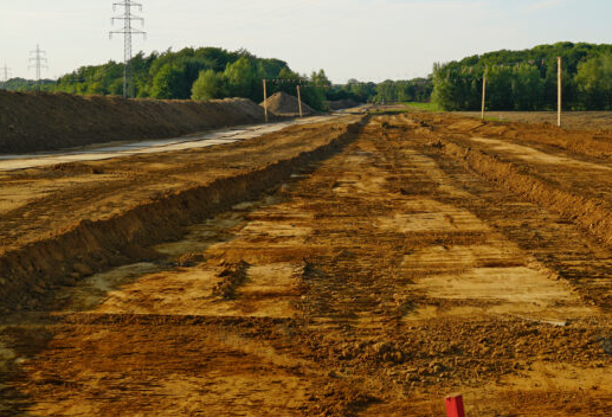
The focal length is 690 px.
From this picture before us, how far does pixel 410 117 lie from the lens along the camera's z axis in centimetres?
7870

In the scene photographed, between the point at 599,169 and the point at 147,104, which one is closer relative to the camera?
the point at 599,169

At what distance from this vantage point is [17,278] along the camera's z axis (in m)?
8.66

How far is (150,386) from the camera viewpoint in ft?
18.4

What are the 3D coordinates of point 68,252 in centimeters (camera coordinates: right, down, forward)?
(-321, 60, 996)

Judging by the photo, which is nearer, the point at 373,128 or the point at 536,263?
the point at 536,263

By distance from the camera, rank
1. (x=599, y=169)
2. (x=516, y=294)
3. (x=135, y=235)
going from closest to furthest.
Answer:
(x=516, y=294), (x=135, y=235), (x=599, y=169)

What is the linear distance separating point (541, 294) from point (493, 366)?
2.35 meters

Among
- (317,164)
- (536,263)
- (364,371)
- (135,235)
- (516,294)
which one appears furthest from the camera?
(317,164)

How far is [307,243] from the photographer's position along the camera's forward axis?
1116 cm

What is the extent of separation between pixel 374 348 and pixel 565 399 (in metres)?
1.74

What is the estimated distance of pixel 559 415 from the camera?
4.79 metres

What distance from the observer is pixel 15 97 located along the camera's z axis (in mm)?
36974

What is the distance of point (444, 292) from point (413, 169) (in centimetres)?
1515

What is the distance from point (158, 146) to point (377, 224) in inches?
965

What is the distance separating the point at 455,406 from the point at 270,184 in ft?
56.7

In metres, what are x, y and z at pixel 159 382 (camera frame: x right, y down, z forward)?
(-1.14, 1.37, 5.70)

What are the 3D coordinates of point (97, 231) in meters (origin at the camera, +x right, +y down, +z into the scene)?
(-3.08, 0.34, 10.86)

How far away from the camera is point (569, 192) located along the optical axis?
48.5 feet

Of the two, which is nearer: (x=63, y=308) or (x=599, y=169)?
(x=63, y=308)

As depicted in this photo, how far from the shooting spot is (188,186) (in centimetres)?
1696

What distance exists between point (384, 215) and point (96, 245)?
5622mm

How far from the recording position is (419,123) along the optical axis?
61.1 meters
